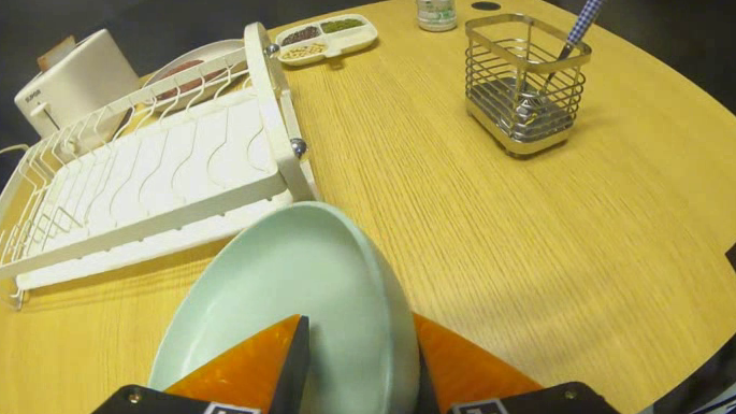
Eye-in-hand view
(1) Can you measure the snack tray @ (326,39) to the bare table @ (517,243)? Give it in metres.
Solution: 0.420 m
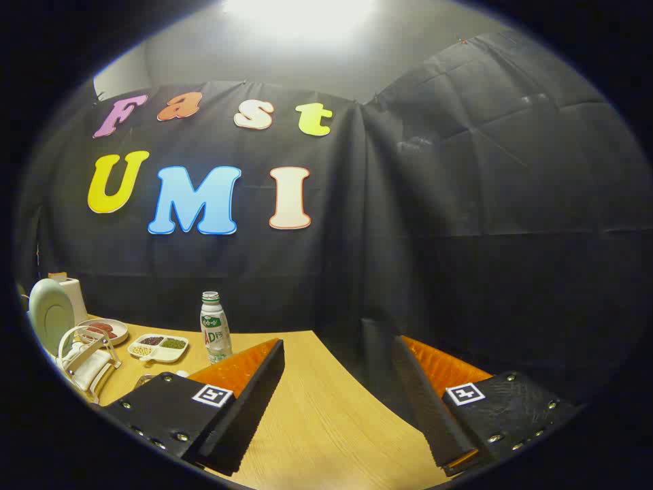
(2) Can you measure the spot at pixel (236,154) to the white drink bottle @ (215,328)? Give it in metres.
Solution: 0.773 m
